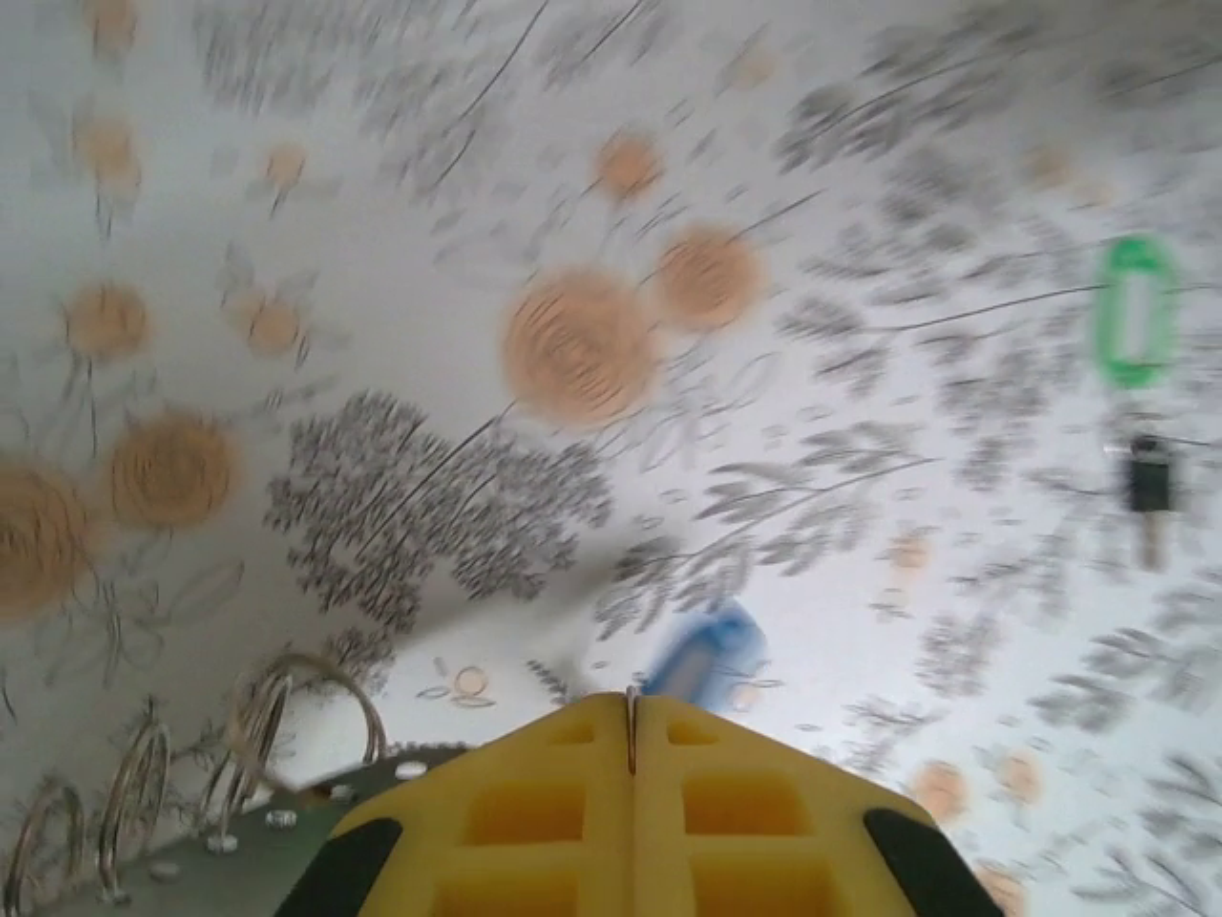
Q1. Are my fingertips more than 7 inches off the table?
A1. no

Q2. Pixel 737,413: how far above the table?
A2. Its height is 0.0 inches.

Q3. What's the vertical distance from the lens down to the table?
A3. The camera is at 7.8 inches.

